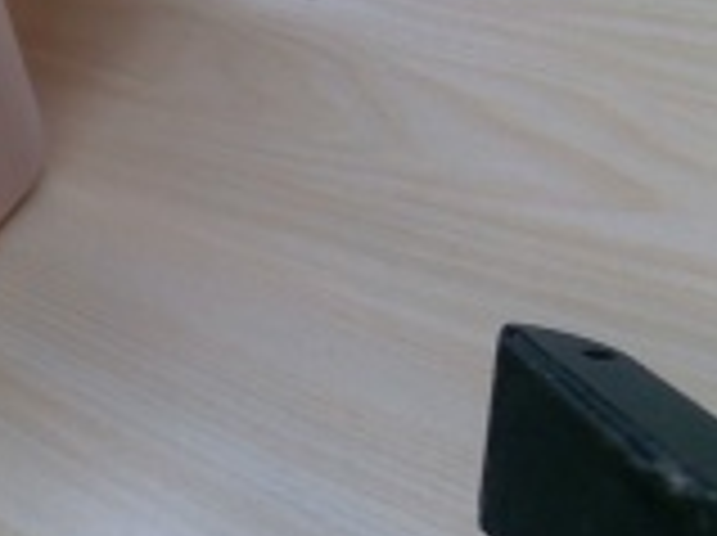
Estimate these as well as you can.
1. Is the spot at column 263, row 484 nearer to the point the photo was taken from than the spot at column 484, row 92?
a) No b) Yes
b
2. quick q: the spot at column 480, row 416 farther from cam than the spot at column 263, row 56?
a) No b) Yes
a
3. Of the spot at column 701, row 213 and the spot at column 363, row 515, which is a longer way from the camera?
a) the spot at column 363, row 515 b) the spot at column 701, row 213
b
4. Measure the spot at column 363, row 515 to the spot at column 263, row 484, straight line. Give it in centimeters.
1.9 cm
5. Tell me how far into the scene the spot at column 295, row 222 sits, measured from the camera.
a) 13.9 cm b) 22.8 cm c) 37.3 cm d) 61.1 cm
b
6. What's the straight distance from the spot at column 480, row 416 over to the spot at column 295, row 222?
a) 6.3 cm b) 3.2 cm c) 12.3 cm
a
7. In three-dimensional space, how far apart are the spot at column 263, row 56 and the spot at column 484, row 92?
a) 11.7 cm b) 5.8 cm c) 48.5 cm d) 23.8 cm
b
